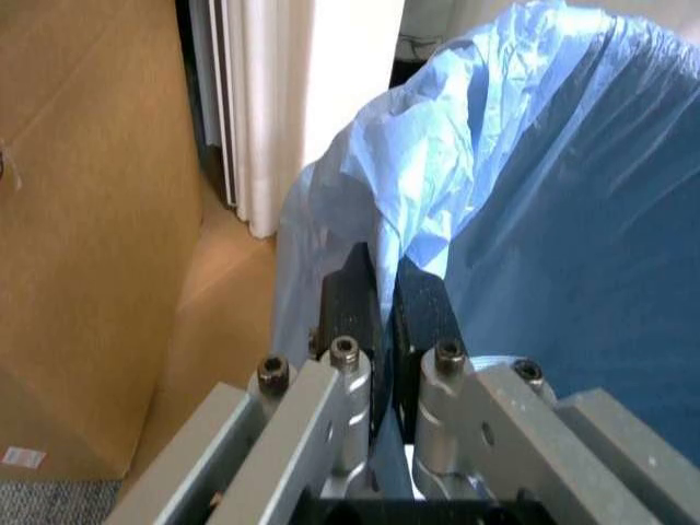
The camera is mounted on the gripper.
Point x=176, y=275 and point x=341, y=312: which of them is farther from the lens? point x=176, y=275
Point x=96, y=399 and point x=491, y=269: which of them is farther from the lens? point x=96, y=399
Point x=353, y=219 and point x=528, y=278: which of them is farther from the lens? point x=528, y=278
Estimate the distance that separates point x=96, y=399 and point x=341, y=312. approx. 33.3 centimeters
